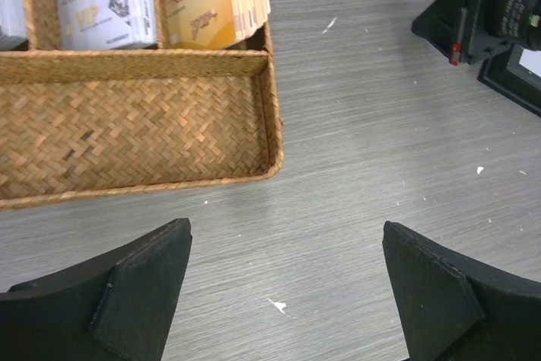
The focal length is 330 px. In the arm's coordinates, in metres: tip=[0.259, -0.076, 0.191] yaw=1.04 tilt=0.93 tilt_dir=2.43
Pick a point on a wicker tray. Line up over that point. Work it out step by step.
Wicker tray: pixel (97, 123)
Where the gripper would land: (244, 208)
Gap right in the image ≈ -0.131 m
Gap up in the image ≈ 0.076 m
Image right, in the arm's axes = (cos(yaw), sin(yaw)) = (cos(1.04), sin(1.04)) = (0.506, 0.862)
Image up, in the arm's axes = (-sin(yaw), cos(yaw)) = (-0.862, 0.506)
Move = gap right · image right + gap up · image up = -0.131 · (0.506, 0.862) + 0.076 · (-0.862, 0.506) = (-0.132, -0.074) m
New position = tip + move = (0.259, -0.076) + (-0.132, -0.074) = (0.127, -0.150) m
Distance to move = √((-0.132)² + (-0.074)²) = 0.151 m
Lined up already (within 0.02 m)? 0.151 ≥ 0.02, so no
